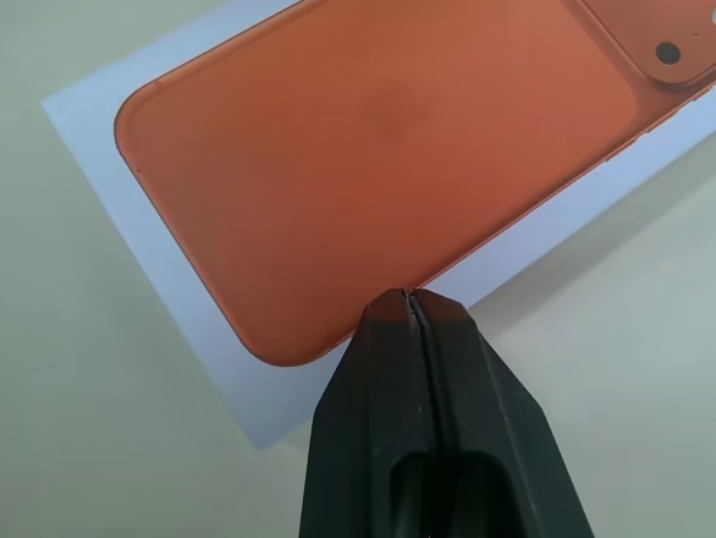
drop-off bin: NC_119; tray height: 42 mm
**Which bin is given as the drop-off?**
NC_119

**Need depth of the point at column 334, row 413 from the camera.**
6.5 centimeters

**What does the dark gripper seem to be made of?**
Probably hard black plastic.

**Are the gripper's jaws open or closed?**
The jaws look closed, with their tips together.

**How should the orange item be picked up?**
Grip it gently by its edges, keeping off the camera area.

**Can you estimate how far the point at column 576, row 292 is from the phone at column 384, row 127?**
6.6 centimeters

